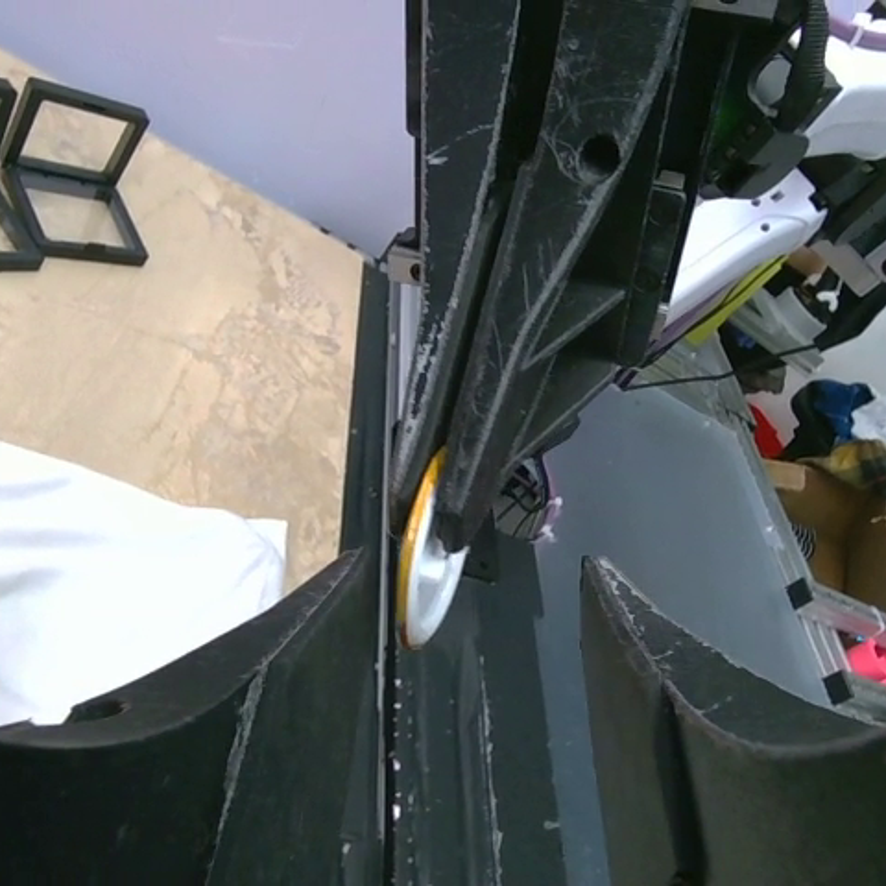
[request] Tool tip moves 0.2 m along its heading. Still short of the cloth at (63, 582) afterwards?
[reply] no
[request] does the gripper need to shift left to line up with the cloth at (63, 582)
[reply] yes
